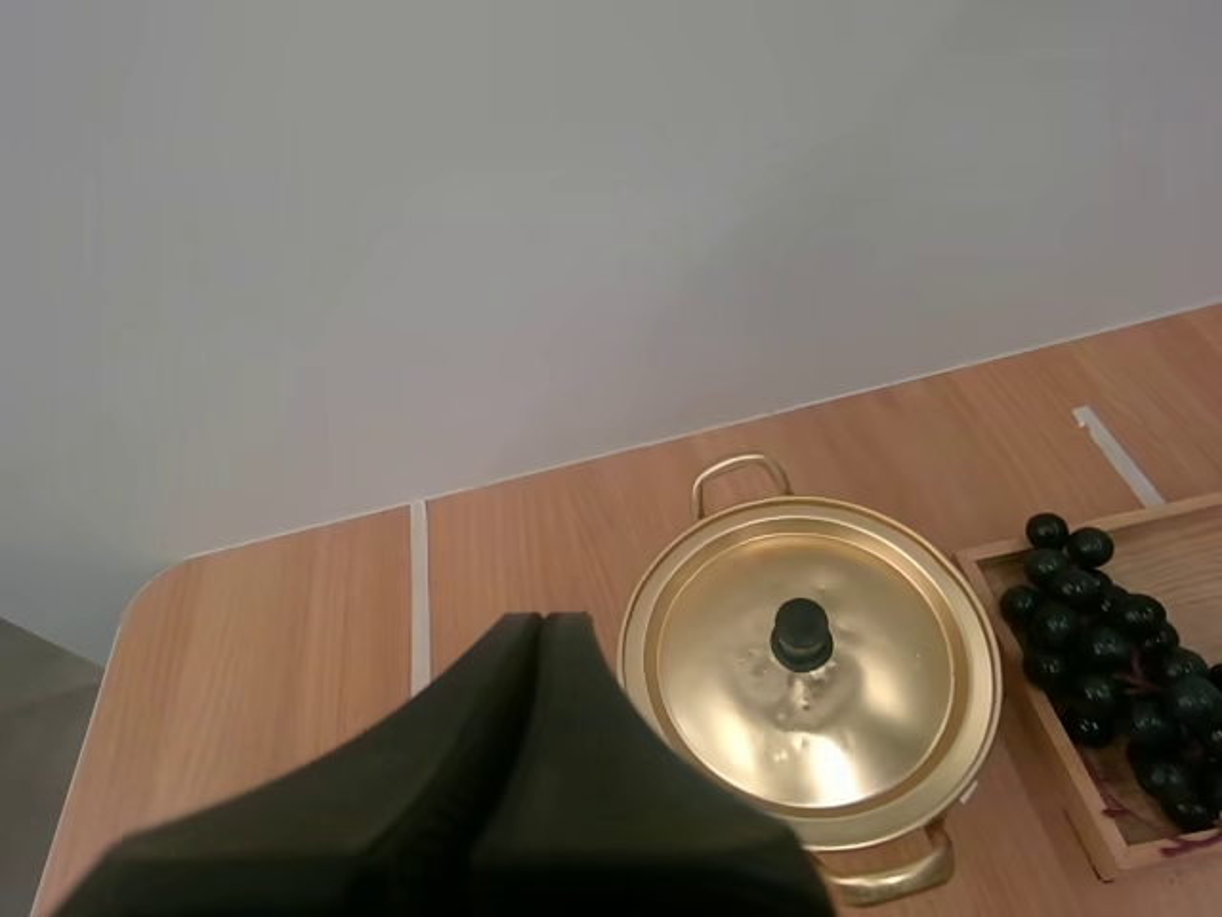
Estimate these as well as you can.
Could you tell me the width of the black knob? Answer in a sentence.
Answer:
The real-world width of the black knob is close to 2.6 cm.
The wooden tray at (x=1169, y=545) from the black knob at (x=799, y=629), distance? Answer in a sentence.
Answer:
The Euclidean distance from the wooden tray at (x=1169, y=545) to the black knob at (x=799, y=629) measures 24.4 cm.
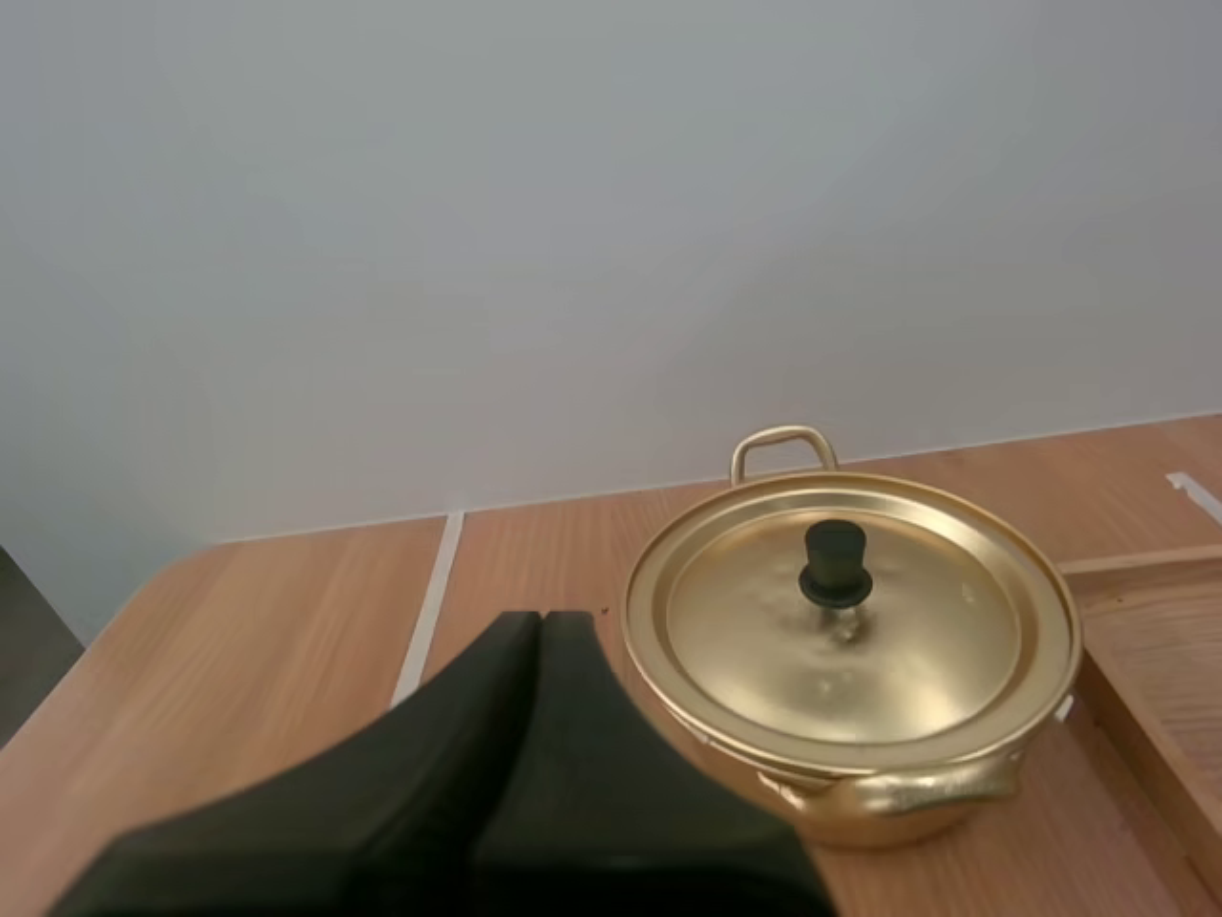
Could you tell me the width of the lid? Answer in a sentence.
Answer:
The real-world width of the lid is close to 16.9 cm.
